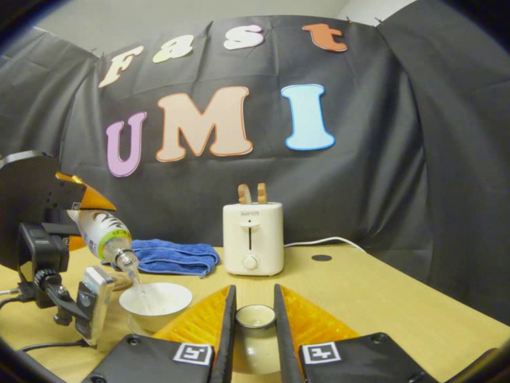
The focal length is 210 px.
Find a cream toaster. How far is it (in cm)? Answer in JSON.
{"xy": [253, 236], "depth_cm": 45.0}
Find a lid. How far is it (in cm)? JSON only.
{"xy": [255, 317], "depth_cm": 11.8}
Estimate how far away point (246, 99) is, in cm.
76.8
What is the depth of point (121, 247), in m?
0.244
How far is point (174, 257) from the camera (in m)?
0.492
